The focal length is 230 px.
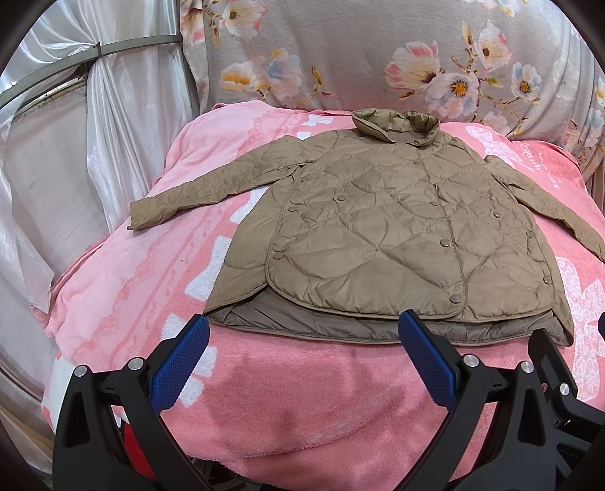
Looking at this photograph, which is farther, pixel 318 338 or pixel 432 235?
pixel 432 235

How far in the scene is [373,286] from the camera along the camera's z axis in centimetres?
22.7

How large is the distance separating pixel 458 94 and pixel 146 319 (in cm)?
98.6

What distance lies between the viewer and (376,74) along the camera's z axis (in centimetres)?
54.1

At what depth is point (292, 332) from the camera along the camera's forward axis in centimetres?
22.1

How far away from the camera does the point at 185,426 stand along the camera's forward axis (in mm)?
162

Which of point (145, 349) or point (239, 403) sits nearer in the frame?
point (239, 403)

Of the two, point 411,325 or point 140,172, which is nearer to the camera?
point 411,325

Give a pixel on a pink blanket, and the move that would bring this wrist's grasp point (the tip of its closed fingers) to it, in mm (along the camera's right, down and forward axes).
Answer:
(287, 400), offset (-14, 112, 55)

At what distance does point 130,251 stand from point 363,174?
18.70 inches

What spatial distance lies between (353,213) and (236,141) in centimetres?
43.8

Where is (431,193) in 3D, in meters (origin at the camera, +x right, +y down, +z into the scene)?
(0.210, -0.084, 0.331)

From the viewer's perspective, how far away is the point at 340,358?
0.207 meters

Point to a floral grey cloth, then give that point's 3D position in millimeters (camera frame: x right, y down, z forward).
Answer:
(378,56), at (223, -552, 486)

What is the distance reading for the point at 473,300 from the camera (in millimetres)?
192

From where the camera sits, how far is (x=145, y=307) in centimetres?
27.7

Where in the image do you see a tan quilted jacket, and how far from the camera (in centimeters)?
(397, 233), 27.6 centimeters

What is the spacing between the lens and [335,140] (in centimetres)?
53.3

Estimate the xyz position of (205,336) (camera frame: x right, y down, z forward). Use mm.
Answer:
(-48, 45, 101)

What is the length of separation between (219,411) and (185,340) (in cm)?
16.4
